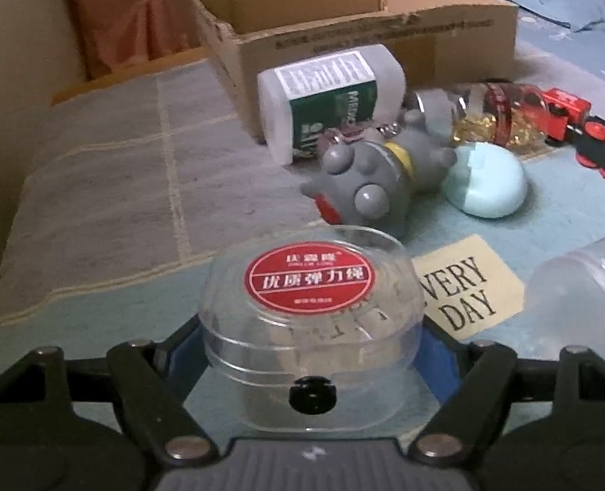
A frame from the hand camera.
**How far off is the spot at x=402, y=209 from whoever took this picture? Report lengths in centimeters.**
20.3 cm

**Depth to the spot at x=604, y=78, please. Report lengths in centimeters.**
60.9 cm

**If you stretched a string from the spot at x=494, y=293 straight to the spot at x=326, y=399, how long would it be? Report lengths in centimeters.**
10.5 cm

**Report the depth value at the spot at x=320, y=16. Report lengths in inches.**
18.8 in

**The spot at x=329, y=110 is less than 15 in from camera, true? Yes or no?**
yes

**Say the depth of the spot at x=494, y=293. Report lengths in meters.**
0.185 m

